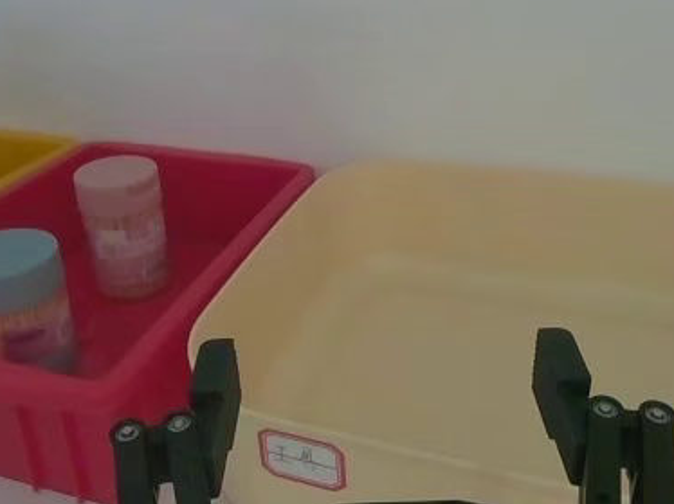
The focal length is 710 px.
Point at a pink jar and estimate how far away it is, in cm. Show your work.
Location: (116, 188)
Edge pixels: (112, 156), (136, 295)
Apparent size = sqrt((136 - 112)^2 + (295 - 156)^2) = 141 px
True size: about 8.6 cm
Distance = focal length * true size / apparent size = 710 * 8.6 / 141 = 43.3 cm
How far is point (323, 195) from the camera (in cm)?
42.7
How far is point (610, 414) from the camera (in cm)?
14.5
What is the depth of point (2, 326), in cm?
32.4
